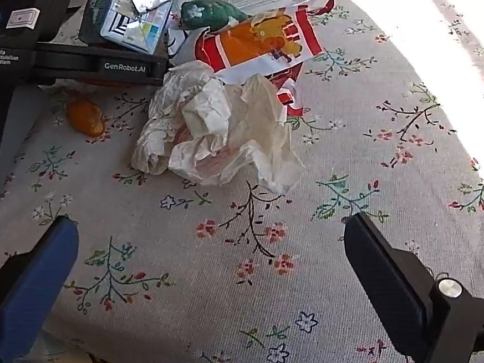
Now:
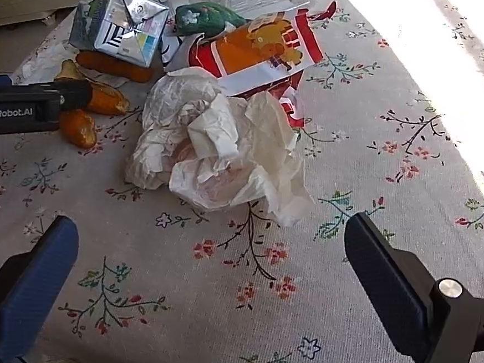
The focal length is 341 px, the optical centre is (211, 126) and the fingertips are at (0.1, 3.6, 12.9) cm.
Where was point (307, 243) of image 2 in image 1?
[305, 223]
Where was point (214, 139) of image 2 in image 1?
[203, 116]
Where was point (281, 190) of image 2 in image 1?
[274, 161]
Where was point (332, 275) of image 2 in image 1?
[329, 253]
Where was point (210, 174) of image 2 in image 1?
[207, 153]
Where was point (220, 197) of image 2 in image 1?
[215, 171]
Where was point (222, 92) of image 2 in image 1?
[217, 78]
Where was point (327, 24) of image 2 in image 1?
[327, 21]
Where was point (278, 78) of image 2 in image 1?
[279, 70]
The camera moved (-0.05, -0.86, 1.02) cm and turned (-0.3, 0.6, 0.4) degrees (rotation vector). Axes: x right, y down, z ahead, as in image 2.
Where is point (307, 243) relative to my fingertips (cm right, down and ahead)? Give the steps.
Same point in image 1: (305, 223)
Lens distortion: too large to triangulate
Depth ~ 14.9 cm
Right of the camera ~ 4.5 cm
Down from the camera ~ 5.5 cm
From the fingertips = (right, down, depth) - fingertips = (4.5, 5.5, 14.9) - (0.1, 3.6, 12.9) = (4.4, 1.9, 2.0) cm
Between the fingers? no
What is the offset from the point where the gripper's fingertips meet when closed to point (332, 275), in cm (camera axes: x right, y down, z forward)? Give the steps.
Same point in image 1: (329, 253)
Lens distortion: too large to triangulate
Depth ~ 13.4 cm
Right of the camera ~ 5.4 cm
Down from the camera ~ 6.6 cm
From the fingertips = (right, down, depth) - fingertips = (5.4, 6.6, 13.4) - (0.1, 3.6, 12.9) = (5.3, 3.0, 0.5) cm
Between the fingers? no
